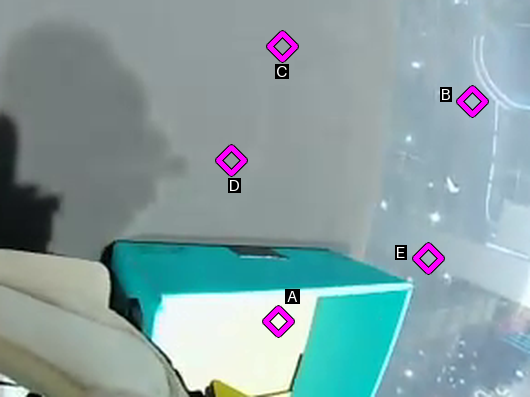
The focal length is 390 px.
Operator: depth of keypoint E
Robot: around 69.5 centimeters
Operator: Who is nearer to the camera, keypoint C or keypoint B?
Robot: keypoint C
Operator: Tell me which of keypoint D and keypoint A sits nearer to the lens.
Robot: keypoint D
